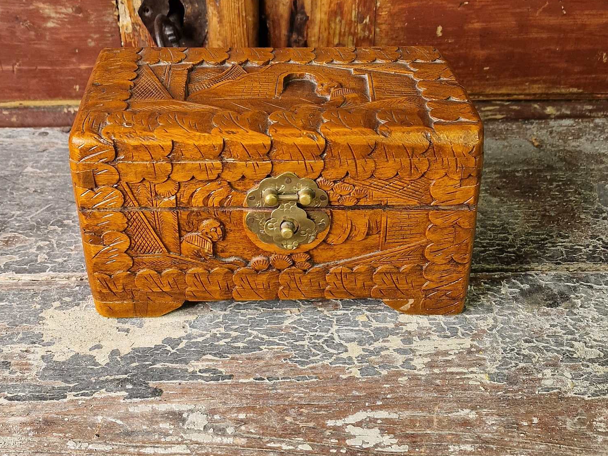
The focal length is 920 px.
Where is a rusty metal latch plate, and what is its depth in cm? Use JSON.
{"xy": [175, 7], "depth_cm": 75.0}
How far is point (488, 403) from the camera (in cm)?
53.5
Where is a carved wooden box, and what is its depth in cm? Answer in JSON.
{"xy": [275, 176], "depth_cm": 54.2}
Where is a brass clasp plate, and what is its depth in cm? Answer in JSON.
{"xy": [288, 212], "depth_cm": 55.2}
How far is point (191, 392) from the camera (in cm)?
54.4
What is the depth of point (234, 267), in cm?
58.2
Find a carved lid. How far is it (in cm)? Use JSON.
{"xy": [284, 121], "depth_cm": 54.6}
